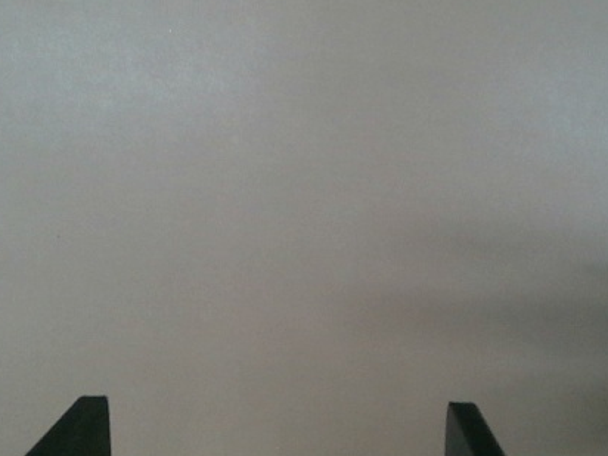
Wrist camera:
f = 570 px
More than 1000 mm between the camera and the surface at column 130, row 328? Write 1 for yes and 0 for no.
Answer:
0
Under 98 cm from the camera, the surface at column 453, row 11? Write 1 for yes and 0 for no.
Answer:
1
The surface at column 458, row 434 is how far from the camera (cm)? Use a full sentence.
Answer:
The distance between the lens and the surface at column 458, row 434 is 13.8 cm.
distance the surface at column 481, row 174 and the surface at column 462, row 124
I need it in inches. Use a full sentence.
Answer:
distance from the surface at column 481, row 174 to the surface at column 462, row 124 is roughly 2.3 in
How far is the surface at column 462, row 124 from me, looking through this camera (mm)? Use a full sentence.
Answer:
Measured from the camera, the surface at column 462, row 124 is 621 mm away.
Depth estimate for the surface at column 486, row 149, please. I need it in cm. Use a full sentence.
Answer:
From where the picture was taken, the surface at column 486, row 149 is about 62.5 cm away.
